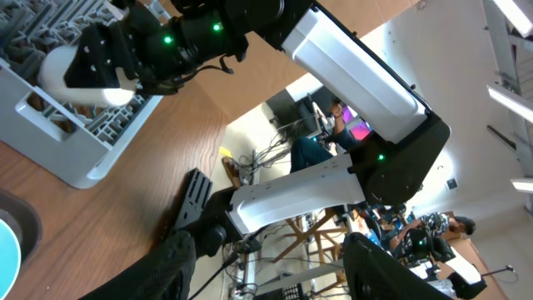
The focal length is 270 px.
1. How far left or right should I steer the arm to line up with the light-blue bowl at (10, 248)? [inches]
left 10.2 inches
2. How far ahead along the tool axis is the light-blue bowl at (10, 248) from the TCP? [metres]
0.127 metres
